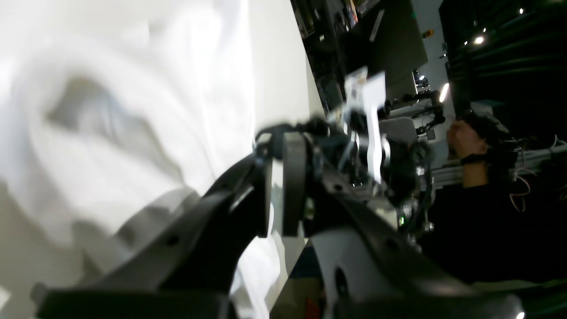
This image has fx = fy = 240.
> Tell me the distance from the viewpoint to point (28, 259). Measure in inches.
5.6
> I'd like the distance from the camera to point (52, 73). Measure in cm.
16.2
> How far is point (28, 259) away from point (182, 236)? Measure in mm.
158
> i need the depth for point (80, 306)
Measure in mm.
37
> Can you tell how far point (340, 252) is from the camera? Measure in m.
0.077
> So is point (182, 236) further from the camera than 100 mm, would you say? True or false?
False
